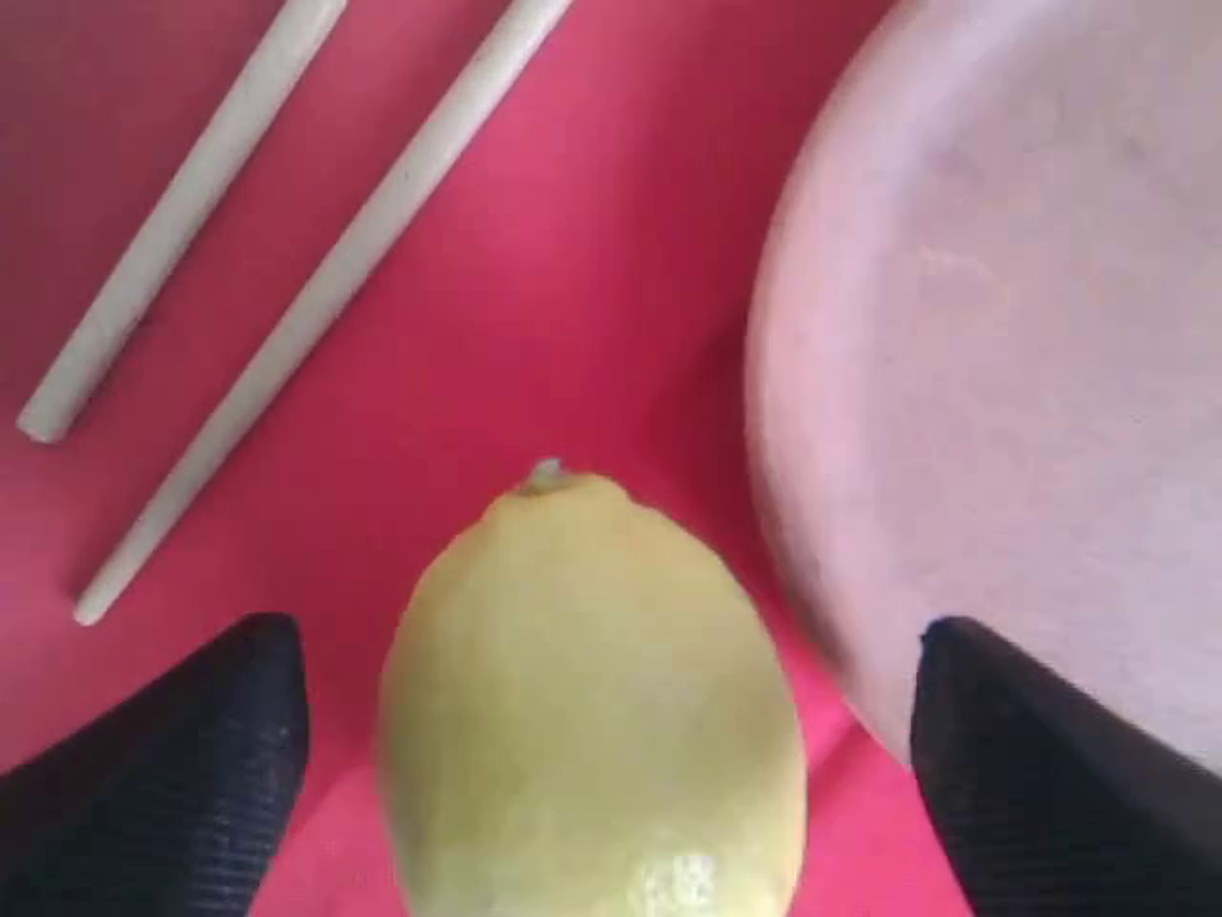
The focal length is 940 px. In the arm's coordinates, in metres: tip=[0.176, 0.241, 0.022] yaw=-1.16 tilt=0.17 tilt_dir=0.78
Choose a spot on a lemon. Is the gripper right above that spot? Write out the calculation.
Lemon: at (592, 707)
Where the gripper would land: (619, 686)
Gap right in the image ≈ -0.002 m
Gap up in the image ≈ 0.005 m (as if seen from straight overhead; perspective puts the point's pixel below the landing spot)
Image right, in the arm's axes = (cos(yaw), sin(yaw)) = (cos(-1.16), sin(-1.16)) = (0.399, -0.917)
Image up, in the arm's axes = (-sin(yaw), cos(yaw)) = (0.917, 0.399)
Move = gap right × image right + gap up × image up = -0.002 × (0.399, -0.917) + 0.005 × (0.917, 0.399) = (0.004, 0.004) m
Target = tip + move = (0.176, 0.241) + (0.004, 0.004) = (0.180, 0.245) m
Distance to move = √(0.004² + 0.004²) = 0.006 m
Lined up (within 0.02 m)? 0.006 < 0.02, so yes
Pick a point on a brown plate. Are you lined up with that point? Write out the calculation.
Brown plate: at (1012, 344)
Where the gripper would land: (619, 686)
Gap right in the image ≈ 0.056 m
Gap up in the image ≈ 0.042 m
Image right, in the arm's axes = (cos(yaw), sin(yaw)) = (cos(-1.16), sin(-1.16)) = (0.399, -0.917)
Image up, in the arm's axes = (-sin(yaw), cos(yaw)) = (0.917, 0.399)
Move = gap right × image right + gap up × image up = 0.056 × (0.399, -0.917) + 0.042 × (0.917, 0.399) = (0.061, -0.035) m
Target = tip + move = (0.176, 0.241) + (0.061, -0.035) = (0.237, 0.206) m
Distance to move = √(0.061² + (-0.035)²) = 0.070 m
Lined up (within 0.02 m)? 0.070 ≥ 0.02, so no
